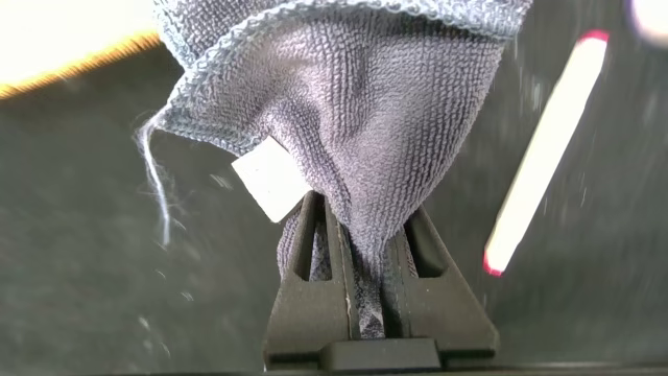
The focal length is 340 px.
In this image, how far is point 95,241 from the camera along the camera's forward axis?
0.242 meters

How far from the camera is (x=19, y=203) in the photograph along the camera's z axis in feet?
0.769

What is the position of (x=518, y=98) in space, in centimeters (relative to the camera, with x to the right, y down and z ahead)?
(12.3, -5.7, 21.6)

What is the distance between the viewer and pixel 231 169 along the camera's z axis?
0.229m

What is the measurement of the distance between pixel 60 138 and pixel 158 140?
0.217 ft

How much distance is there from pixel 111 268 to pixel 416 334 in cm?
25.5

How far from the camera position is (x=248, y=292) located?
0.250 meters

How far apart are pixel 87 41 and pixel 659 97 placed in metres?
0.349

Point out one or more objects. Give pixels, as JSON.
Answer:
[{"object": "white tag", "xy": [269, 180]}]

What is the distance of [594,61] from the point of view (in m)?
0.209

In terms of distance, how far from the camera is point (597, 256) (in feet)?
0.801

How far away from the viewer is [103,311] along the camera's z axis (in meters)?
0.255

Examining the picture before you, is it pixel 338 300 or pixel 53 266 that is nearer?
pixel 338 300

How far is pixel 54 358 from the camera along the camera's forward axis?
0.265 meters

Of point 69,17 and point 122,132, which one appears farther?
point 122,132

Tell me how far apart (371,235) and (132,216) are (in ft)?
0.685

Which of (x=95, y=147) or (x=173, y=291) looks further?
(x=173, y=291)

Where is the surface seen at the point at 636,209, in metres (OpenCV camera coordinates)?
(0.218, 0.016, 0.235)
